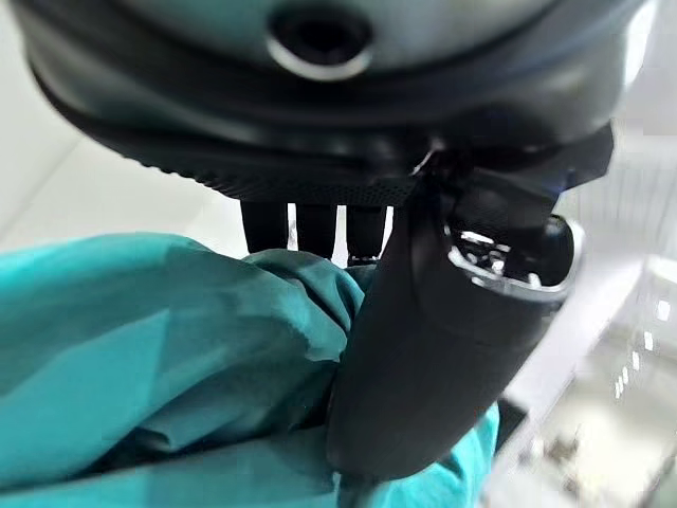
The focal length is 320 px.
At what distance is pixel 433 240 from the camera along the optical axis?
0.207ft

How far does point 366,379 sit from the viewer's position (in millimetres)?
76

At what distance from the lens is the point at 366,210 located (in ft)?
0.413

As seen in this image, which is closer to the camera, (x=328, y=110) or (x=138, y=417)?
(x=328, y=110)

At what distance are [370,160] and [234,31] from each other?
0.032m

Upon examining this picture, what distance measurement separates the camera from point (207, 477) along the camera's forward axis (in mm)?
85

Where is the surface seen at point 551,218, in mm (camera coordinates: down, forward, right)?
(-12, 79, 49)

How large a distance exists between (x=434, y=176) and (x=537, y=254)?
0.031 m

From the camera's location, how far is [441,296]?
0.063 metres

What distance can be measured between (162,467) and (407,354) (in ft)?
0.230

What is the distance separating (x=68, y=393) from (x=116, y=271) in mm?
32

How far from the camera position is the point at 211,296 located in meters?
0.088

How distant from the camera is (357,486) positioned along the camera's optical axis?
0.098m

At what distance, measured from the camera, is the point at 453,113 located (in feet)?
0.177

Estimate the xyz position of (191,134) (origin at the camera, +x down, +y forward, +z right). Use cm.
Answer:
(-2.5, 6.1, -3.1)

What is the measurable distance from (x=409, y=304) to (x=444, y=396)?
27 millimetres

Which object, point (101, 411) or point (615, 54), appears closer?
point (615, 54)

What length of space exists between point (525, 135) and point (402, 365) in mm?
53

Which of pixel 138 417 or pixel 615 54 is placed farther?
pixel 138 417

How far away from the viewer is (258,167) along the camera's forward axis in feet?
0.224

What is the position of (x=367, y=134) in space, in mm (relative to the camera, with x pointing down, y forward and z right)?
(-25, 60, 3)
